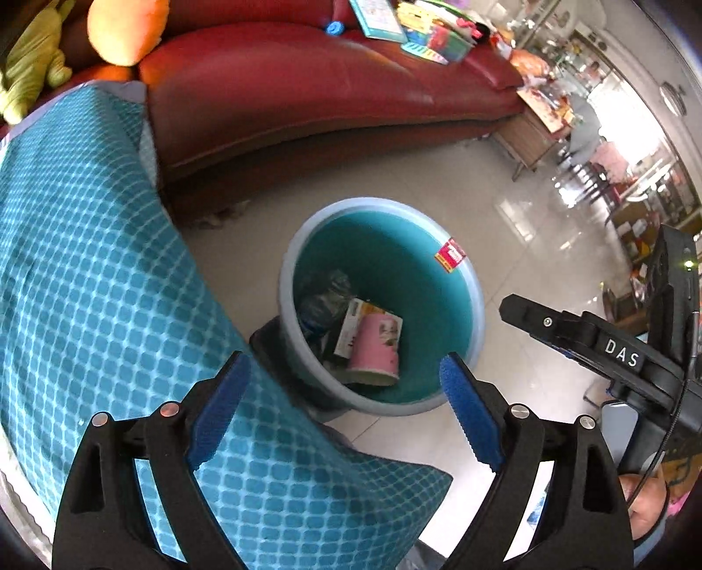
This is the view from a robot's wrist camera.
How far apart, point to point, are the pink paper cup @ column 377, row 347 and the teal trash bin @ column 476, row 303 in millimeters? A rough figure will do. Tell me briefly. 135 mm or so.
Along the optical axis, what's the offset from the pink paper cup @ column 377, row 347 to the crushed plastic bottle @ column 325, row 294 in millimeters? A rough figure will do. Tell me briefly. Around 57 mm deeper.
How far into the scene is the red sofa @ column 307, row 88, counting from the camera in millimeters? A rough figure will do. Tell me briefly. Looks like 411 mm.
